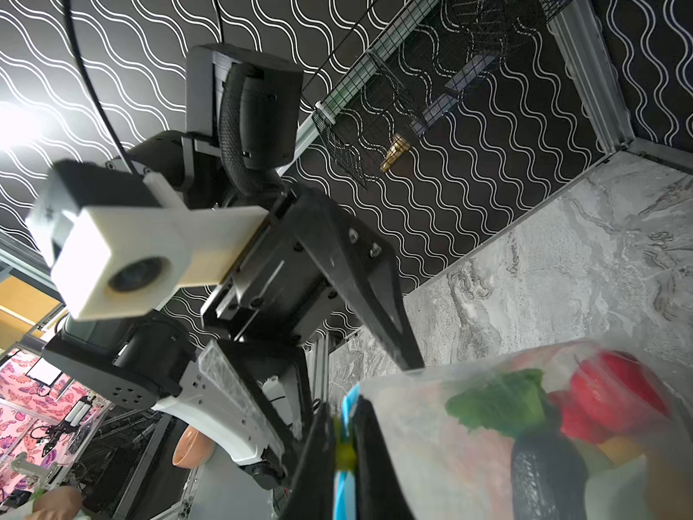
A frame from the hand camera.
Q: Between the spot at (203, 86) and the spot at (179, 222), what's the distance in centimeters?
A: roughly 11.2 cm
Q: Compute the depth difference, the spot at (306, 260) minus the spot at (179, 222). I need it in centimeters.
A: roughly 5.0 cm
Q: Kindly provide the distance between the spot at (144, 368) and the spot at (306, 260). I need it in centimeters.
A: roughly 30.7 cm
